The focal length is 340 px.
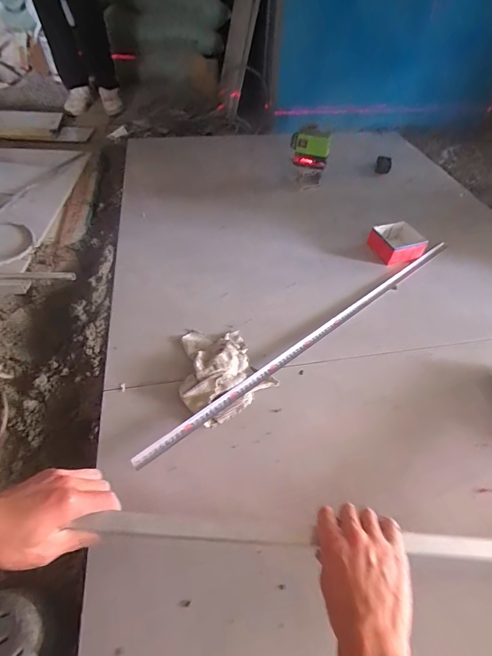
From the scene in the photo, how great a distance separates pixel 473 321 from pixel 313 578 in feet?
2.115

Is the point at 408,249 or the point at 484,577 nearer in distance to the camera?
the point at 484,577

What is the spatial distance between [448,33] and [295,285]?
1.461m

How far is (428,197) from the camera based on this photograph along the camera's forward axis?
115.8 centimetres

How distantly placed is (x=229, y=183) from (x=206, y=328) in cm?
70.4

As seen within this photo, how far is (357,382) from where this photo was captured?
2.207 feet

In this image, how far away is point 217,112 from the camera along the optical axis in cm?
153.7

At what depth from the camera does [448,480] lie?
551 mm

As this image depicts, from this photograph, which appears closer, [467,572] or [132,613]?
[132,613]

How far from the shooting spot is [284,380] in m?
0.658

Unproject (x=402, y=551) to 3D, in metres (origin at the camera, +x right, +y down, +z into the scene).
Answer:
(0.163, 0.234, 0.356)

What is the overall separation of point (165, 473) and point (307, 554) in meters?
0.233

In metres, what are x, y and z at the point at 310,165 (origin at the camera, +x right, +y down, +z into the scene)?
(0.210, -0.534, 1.120)

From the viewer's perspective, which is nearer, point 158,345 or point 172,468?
point 172,468

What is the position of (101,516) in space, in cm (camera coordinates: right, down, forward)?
(-16.0, 20.9, 37.7)

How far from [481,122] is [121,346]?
75.57 inches

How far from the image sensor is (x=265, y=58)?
1591mm

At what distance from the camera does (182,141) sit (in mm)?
1379

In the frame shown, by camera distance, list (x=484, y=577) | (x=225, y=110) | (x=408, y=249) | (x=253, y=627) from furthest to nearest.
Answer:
(x=225, y=110) → (x=408, y=249) → (x=484, y=577) → (x=253, y=627)

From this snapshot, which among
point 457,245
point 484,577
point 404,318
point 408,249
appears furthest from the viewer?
point 457,245

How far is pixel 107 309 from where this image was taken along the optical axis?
767mm

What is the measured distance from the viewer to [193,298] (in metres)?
0.804

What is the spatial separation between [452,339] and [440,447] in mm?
266
